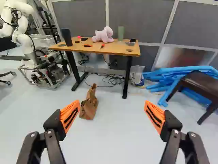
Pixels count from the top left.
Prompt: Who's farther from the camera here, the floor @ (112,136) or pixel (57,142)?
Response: The floor @ (112,136).

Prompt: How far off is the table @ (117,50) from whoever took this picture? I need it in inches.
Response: 34.7 inches.

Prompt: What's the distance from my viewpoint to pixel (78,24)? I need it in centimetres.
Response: 127.9 centimetres.

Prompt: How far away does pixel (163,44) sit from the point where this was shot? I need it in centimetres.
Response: 129.3 centimetres.

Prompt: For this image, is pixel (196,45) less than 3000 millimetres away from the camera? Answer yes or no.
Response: Yes.

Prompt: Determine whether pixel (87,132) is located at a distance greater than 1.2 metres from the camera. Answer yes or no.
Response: No.

